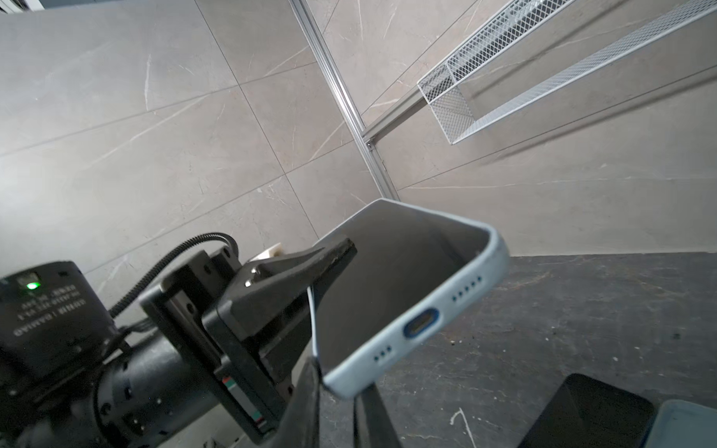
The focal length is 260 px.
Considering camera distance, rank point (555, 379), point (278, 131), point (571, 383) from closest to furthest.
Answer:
point (571, 383), point (555, 379), point (278, 131)

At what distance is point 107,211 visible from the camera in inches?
20.01

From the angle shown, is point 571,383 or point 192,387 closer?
point 192,387

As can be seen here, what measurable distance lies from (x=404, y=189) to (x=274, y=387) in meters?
0.764

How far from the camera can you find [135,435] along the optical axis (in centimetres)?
12.3

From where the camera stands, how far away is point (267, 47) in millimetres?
740

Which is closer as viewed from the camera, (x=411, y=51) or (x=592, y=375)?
(x=592, y=375)

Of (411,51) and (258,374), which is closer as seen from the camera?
(258,374)

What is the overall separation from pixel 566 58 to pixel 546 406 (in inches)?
18.63

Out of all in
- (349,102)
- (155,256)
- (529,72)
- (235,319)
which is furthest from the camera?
(349,102)

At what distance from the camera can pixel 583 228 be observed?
0.532 metres

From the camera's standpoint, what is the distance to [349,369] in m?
0.075

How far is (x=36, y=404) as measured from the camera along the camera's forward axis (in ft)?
0.414

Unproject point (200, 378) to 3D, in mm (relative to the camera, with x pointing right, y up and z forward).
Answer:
(-78, -71, 123)

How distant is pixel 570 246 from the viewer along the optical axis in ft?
1.843

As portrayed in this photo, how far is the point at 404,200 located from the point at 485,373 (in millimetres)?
552

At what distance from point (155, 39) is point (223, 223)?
445 mm

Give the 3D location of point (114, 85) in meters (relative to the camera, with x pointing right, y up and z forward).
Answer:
(-0.547, 0.292, 0.543)

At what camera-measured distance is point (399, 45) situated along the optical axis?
24.99 inches

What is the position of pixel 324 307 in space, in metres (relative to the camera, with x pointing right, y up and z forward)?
(-0.017, -0.037, 0.121)

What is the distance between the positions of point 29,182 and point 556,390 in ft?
3.007

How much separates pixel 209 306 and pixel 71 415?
85 mm

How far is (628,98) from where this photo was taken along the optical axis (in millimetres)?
418
